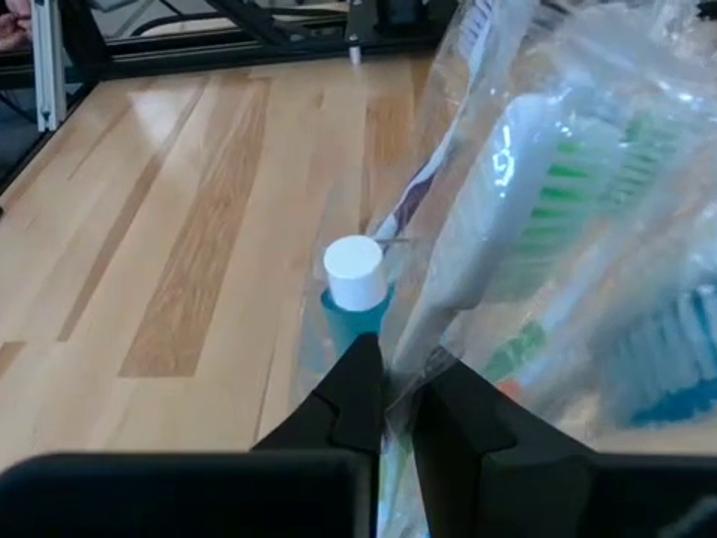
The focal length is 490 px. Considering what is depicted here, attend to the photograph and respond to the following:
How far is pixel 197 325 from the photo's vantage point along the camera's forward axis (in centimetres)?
28.8

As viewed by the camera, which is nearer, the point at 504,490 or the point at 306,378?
the point at 504,490

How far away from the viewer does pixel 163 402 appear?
254 millimetres

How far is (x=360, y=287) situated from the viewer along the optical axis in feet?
0.59

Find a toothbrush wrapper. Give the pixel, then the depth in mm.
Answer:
(469, 277), 55 mm

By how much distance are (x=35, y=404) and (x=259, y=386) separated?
0.412 feet

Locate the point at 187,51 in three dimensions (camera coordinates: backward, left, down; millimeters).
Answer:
(-539, 192, -244)

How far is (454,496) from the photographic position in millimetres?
69

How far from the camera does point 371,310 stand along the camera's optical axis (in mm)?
189

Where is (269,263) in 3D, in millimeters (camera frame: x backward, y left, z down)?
(-317, 58, -3)

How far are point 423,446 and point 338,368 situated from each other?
0.02 m

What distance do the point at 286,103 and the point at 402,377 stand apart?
0.43 m

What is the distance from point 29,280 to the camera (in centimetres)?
33.0

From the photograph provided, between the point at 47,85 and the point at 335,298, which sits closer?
the point at 335,298

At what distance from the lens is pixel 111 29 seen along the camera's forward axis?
0.56m

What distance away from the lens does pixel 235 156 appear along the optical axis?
0.41 meters

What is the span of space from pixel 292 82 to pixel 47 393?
36.3 cm

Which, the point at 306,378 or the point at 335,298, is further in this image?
the point at 306,378
